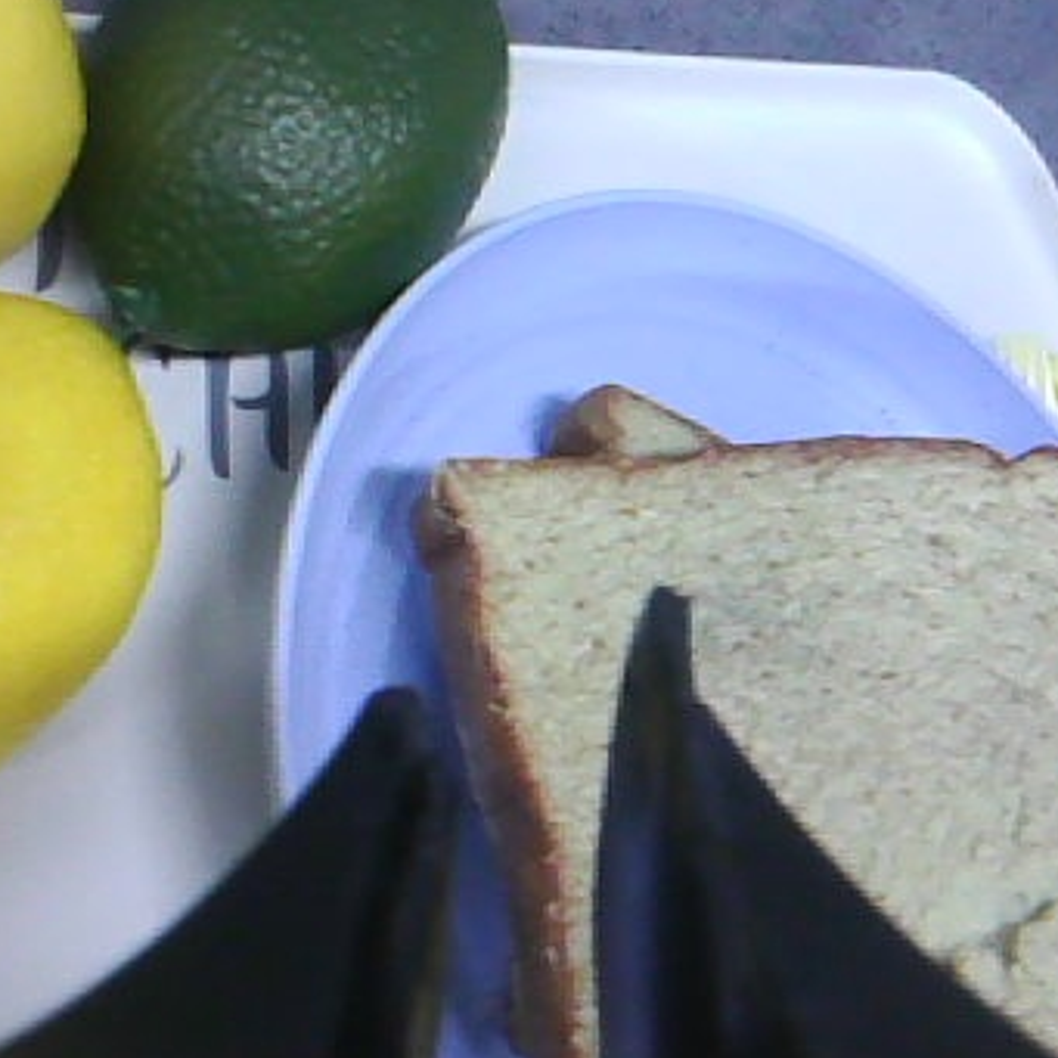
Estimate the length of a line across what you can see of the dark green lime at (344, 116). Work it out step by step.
True size ≈ 6.7 cm
Endpoints: (88, 116), (504, 116)
Apparent size = 504 - 88 = 416 px
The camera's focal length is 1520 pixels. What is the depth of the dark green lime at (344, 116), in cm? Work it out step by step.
Depth = focal length × true size / apparent size = 1520 × 6.7 / 416 = 24.5 cm
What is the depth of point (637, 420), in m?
0.283
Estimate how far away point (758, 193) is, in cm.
37.7
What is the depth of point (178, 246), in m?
0.227
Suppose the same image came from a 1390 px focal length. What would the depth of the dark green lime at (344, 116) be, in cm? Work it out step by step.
Depth = focal length × true size / apparent size = 1390 × 6.7 / 416 = 22.4 cm
